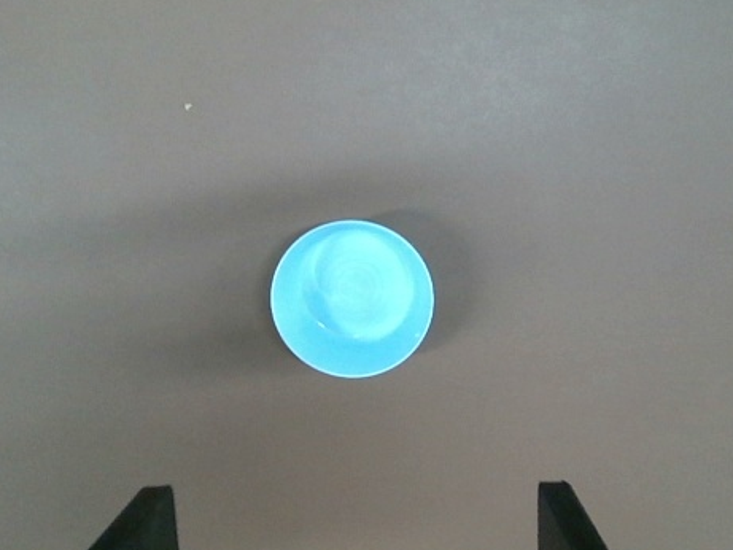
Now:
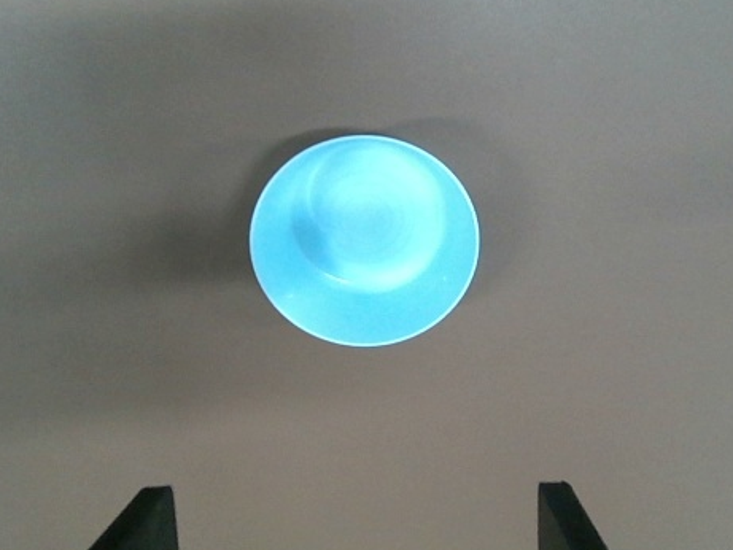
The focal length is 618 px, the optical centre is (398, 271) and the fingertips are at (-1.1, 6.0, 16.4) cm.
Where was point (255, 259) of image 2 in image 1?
[276, 318]
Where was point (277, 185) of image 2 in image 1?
[288, 262]
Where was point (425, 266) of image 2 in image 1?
[404, 314]
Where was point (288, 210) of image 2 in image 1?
[299, 284]
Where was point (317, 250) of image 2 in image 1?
[322, 312]
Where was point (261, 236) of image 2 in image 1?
[280, 300]
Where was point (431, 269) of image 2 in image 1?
[409, 316]
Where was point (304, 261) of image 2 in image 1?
[313, 320]
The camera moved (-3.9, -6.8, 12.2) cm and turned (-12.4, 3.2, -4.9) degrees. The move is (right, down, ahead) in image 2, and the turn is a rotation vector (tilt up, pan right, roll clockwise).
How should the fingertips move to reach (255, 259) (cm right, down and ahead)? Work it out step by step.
Match in image 1: (276, 318)
Lens distortion: small
Corrected for the turn = (276, 318) rotated by (12.4, -3.2, 4.9) degrees = (240, 171)
Shift in y = 171 - 259 = -88 px
Pixels from centre = 171 - 271 = -100 px
Depth = (focal length · move down - pixels from centre · move ahead) / shift = (618 · (-6.8) - (-100) · 12.2) / (-88) = (-4202.4 - (-1220)) / (-88) = -2982.4 / (-88) = 33.9 cm
Right of the camera = (x - centre x) · depth / focal length = (255 - 398) · 33.9 / 618 = -7.8 cm
Down from the camera = (y - centre y) · depth / focal length = (259 - 271) · 33.9 / 618 = -0.7 cm
Offset = (right, down, depth) - fingertips = (-7.8, -0.7, 33.9) - (-1.1, 6.0, 16.4) = (-6.7, -6.7, 17.5) cm
Would closing now pinch that exact spot? no
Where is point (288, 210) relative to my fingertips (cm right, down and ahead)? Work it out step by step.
Match in image 1: (299, 284)
Lens distortion: small
Corrected for the turn = (299, 284) rotated by (12.4, -3.2, 4.9) degrees = (266, 138)
Shift in y = 138 - 210 = -72 px
Pixels from centre = 138 - 271 = -133 px
Depth = (focal length · move down - pixels from centre · move ahead) / shift = (618 · (-6.8) - (-133) · 12.2) / (-72) = (-4202.4 - (-1622.6)) / (-72) = -2579.8 / (-72) = 35.8 cm
Right of the camera = (x - centre x) · depth / focal length = (288 - 398) · 35.8 / 618 = -6.4 cm
Down from the camera = (y - centre y) · depth / focal length = (210 - 271) · 35.8 / 618 = -3.5 cm
Offset = (right, down, depth) - fingertips = (-6.4, -3.5, 35.8) - (-1.1, 6.0, 16.4) = (-5.3, -9.5, 19.4) cm
Would closing now pinch that exact spot? no
